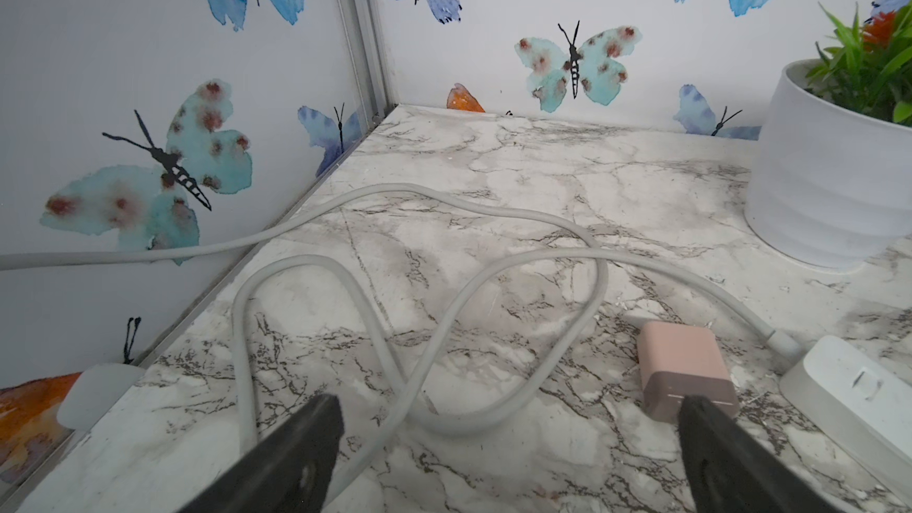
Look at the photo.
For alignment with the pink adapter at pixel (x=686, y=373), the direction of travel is right.
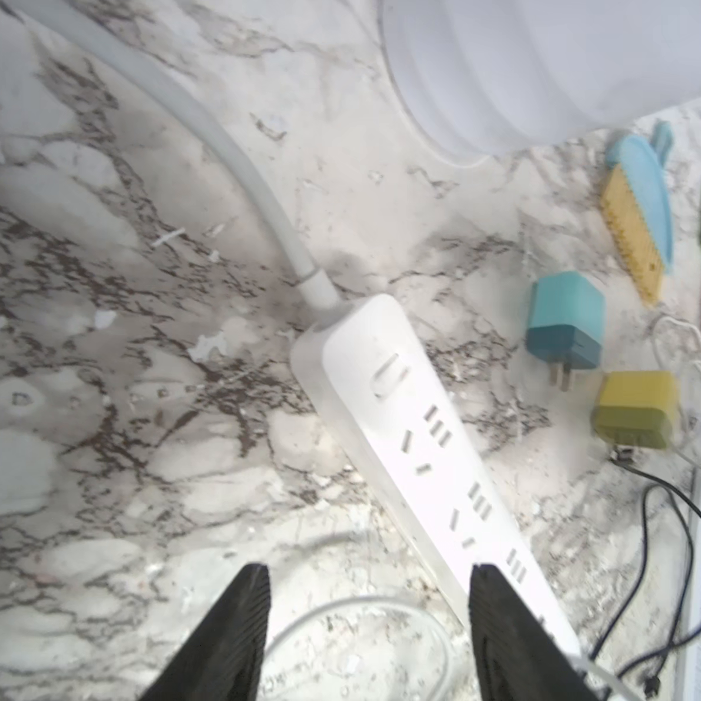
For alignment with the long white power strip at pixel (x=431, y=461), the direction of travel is right.
